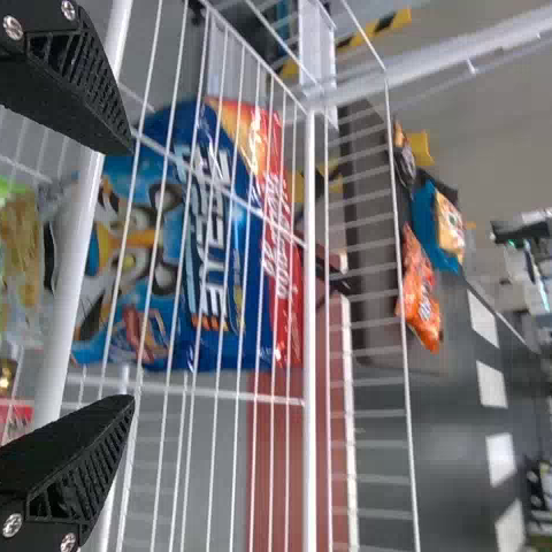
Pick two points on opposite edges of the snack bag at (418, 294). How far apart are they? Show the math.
Actual size ~ 37.3 cm
Edge pixels: (407, 224), (428, 349)
Apparent size = sqrt((428 - 407)**2 + (349 - 224)**2) = 127 px
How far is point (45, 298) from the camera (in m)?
0.435
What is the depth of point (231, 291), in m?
0.420
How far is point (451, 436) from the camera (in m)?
4.003
